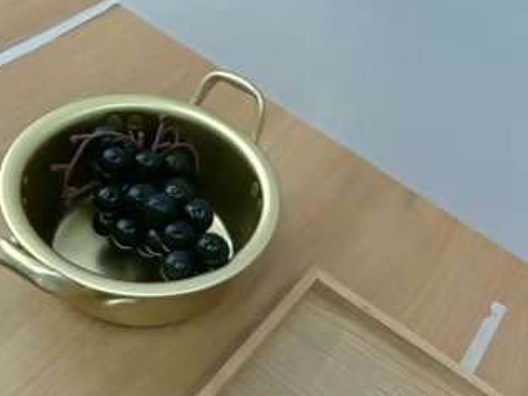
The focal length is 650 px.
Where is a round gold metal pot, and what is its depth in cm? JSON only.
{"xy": [91, 281], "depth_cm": 33.9}
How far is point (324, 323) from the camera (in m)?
0.451
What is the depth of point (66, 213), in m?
0.431
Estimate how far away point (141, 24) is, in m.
0.603
